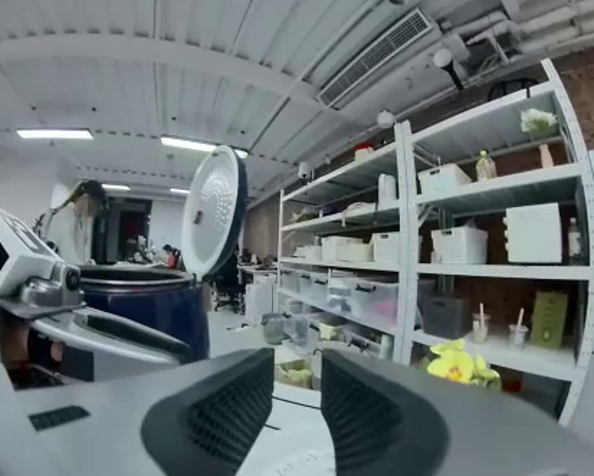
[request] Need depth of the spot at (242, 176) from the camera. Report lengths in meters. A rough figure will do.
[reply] approximately 0.34 m
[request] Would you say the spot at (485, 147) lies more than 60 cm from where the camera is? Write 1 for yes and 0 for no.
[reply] 1
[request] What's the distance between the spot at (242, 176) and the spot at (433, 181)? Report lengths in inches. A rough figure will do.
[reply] approximately 48 in
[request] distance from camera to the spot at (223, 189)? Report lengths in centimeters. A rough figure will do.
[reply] approximately 40 cm
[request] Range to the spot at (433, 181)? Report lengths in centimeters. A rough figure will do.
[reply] approximately 114 cm
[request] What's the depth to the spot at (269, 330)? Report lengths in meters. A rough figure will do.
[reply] approximately 2.38 m
